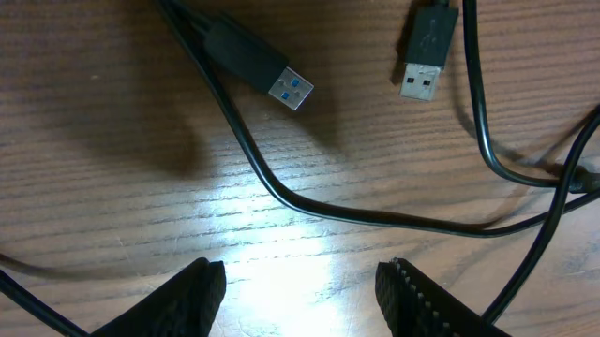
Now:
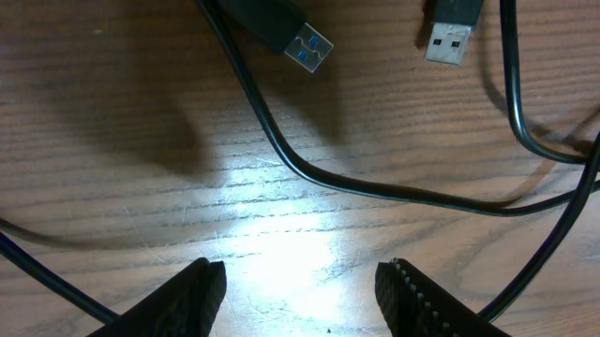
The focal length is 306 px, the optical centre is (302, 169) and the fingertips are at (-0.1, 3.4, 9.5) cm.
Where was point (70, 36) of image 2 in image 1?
[69, 82]
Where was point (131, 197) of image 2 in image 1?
[125, 228]
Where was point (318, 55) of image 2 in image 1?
[299, 95]
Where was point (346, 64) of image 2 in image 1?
[327, 101]
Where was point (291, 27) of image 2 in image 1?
[274, 71]
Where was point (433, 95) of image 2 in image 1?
[410, 126]
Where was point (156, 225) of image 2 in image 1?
[148, 254]
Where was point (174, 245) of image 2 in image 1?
[166, 273]
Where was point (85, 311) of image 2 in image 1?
out of view
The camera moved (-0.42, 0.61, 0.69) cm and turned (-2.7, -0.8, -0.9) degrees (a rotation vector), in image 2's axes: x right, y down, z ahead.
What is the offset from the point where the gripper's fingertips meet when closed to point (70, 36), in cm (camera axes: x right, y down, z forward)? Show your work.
Same point in image 1: (69, 82)
Lens distortion: small
Without the rotation = (69, 82) rotated by (2.7, 0.8, 0.9) degrees = (74, 64)
Disparity in y = 64 - 36 = 28 px
Pixels from centre = 64 - 169 = -105 px
Depth = (focal length · move down - pixels from centre · move ahead) / disparity = (306 · 0.61 - (-105) · 0.69) / 28 = (186.66 - (-72.45)) / 28 = 259.11 / 28 = 9.3 cm
Right of the camera = (x - centre x) · depth / focal length = (70 - 302) · 9.3 / 306 = -7.1 cm
Down from the camera = (y - centre y) · depth / focal length = (36 - 169) · 9.3 / 306 = -4.0 cm
From the fingertips = (right, down, depth) - fingertips = (-7.1, -4.0, 9.3) - (-0.1, 3.4, 9.5) = (-7.0, -7.4, -0.2) cm
Is that point where the fingertips would close? no
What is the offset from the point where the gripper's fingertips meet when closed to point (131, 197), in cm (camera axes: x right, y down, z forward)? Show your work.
Same point in image 1: (125, 228)
Lens distortion: small
Without the rotation = (125, 228) rotated by (2.7, 0.8, 0.9) degrees = (131, 210)
Disparity in y = 210 - 197 = 13 px
Pixels from centre = 210 - 169 = 41 px
Depth = (focal length · move down - pixels from centre · move ahead) / disparity = (306 · 0.61 - 41 · 0.69) / 13 = (186.66 - 28.29) / 13 = 158.37 / 13 = 12.2 cm
Right of the camera = (x - centre x) · depth / focal length = (131 - 302) · 12.2 / 306 = -6.8 cm
Down from the camera = (y - centre y) · depth / focal length = (197 - 169) · 12.2 / 306 = 1.1 cm
From the fingertips = (right, down, depth) - fingertips = (-6.8, 1.1, 12.2) - (-0.1, 3.4, 9.5) = (-6.7, -2.3, 2.7) cm
Is that point where the fingertips would close? no
